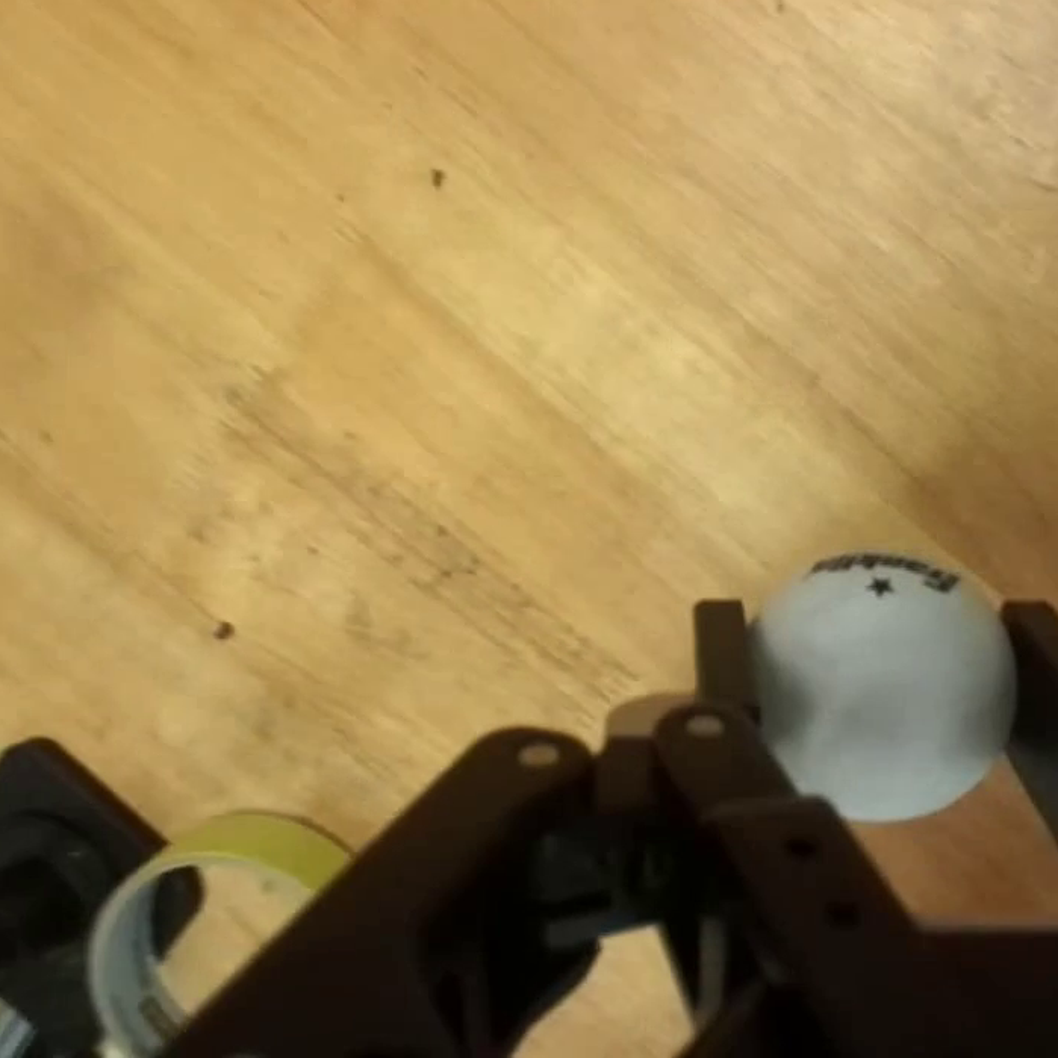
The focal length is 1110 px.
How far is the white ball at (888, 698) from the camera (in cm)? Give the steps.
Actual size ≈ 3.8 cm
Edge pixels: (871, 553), (902, 819)
Size in the image = √((902 - 871)² + (819 - 553)²) = 268 px
Depth = focal length × actual size / size in the image = 1110 × 3.8 / 268 = 15.7 cm
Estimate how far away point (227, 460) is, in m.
0.312
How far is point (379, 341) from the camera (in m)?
0.296
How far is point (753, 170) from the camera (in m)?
0.267
